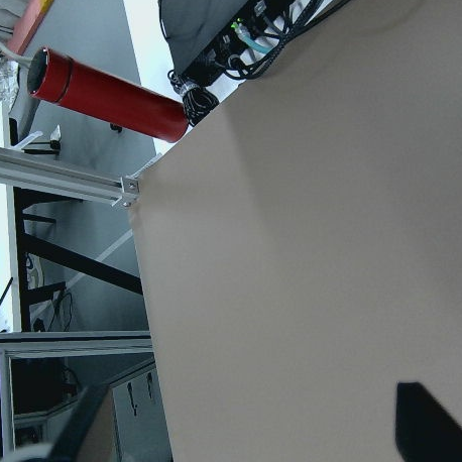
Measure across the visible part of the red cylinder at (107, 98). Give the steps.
True size: about 6.3 cm
Edge pixels: (99, 119), (116, 76)
Size in pixels = sqrt((116 - 99)^2 + (119 - 76)^2) = 46 px
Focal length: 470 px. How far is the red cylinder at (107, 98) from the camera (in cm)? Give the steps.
Distance = focal length * true size / size in pixels = 470 * 6.3 / 46 = 64.4 cm
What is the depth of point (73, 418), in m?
0.116
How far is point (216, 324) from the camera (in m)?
0.558
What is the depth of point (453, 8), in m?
0.403
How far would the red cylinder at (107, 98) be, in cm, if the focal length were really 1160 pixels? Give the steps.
Distance = focal length * true size / size in pixels = 1160 * 6.3 / 46 = 158.9 cm
